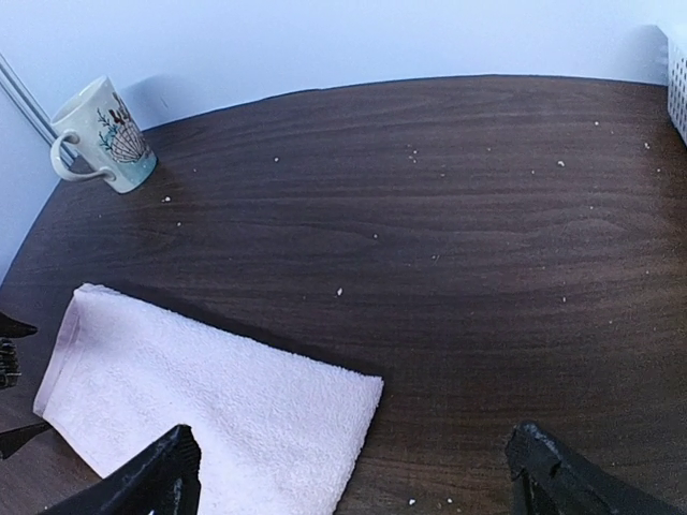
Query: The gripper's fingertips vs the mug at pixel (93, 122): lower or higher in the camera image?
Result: Lower.
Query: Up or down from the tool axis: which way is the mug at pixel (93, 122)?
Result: Up.
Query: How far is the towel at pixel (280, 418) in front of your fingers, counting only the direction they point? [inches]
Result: 3.3 inches.
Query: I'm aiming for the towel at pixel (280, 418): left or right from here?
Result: Left.
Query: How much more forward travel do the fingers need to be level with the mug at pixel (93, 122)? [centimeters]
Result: 29.7 centimeters.
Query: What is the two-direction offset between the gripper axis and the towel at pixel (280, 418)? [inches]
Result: Left 1.7 inches and down 3.4 inches.
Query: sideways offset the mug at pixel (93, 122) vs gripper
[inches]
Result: Left 11.6 inches.
